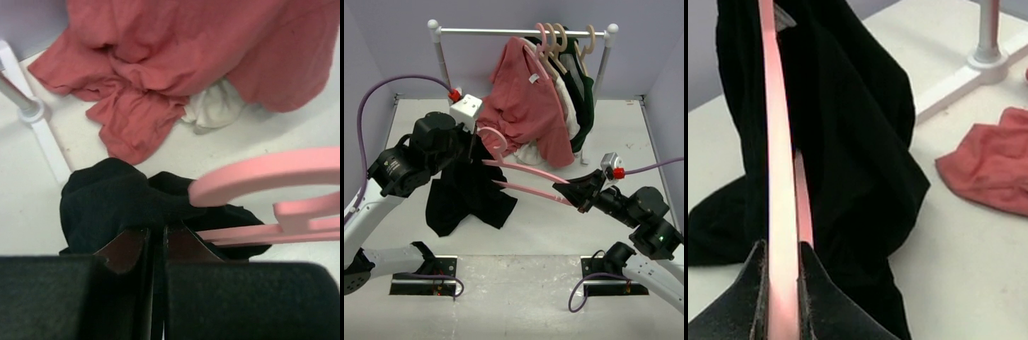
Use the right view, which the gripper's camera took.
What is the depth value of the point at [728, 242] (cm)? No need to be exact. approximately 56 cm
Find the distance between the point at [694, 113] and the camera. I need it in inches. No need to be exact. approximately 31 in
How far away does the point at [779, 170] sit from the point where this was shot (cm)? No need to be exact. approximately 14 cm
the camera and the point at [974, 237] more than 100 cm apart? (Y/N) N
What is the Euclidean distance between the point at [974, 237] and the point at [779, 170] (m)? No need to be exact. approximately 0.44 m
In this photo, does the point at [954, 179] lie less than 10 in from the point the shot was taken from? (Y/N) N
